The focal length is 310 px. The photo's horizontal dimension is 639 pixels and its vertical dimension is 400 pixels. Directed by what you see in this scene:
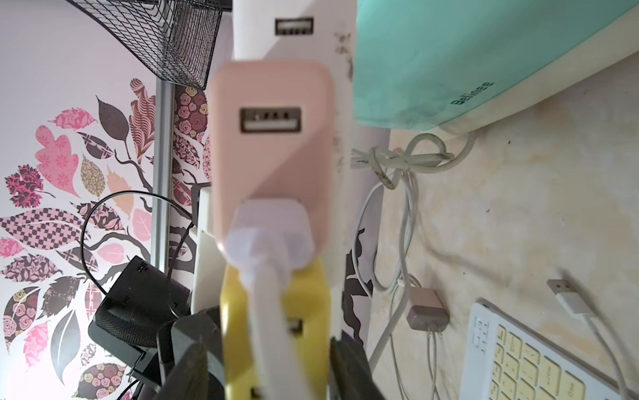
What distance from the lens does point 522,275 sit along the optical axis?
31.2 cm

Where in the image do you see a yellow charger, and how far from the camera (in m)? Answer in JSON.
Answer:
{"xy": [310, 324], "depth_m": 0.072}

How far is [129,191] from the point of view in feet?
1.882

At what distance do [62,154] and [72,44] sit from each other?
206 mm

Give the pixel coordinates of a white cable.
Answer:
[262, 300]

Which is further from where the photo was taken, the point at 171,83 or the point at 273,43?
the point at 171,83

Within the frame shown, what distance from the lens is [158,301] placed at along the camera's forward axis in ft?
0.765

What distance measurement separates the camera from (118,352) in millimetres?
235

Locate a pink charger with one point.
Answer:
(272, 149)

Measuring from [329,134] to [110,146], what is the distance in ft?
2.169

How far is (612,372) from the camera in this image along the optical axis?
243 mm

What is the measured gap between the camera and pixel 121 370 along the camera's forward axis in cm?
62.3

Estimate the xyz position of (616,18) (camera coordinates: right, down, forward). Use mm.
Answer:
(170, -99, 210)

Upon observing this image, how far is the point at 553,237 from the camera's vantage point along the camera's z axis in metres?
0.286

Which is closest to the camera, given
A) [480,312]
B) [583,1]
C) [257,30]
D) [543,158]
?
[257,30]

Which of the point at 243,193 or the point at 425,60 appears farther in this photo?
the point at 425,60

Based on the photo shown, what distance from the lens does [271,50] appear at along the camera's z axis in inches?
3.87

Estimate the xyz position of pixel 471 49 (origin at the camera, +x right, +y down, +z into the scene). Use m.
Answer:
(0.105, -0.101, 0.237)

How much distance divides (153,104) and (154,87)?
1.23 inches

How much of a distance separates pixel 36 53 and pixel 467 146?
76.0cm
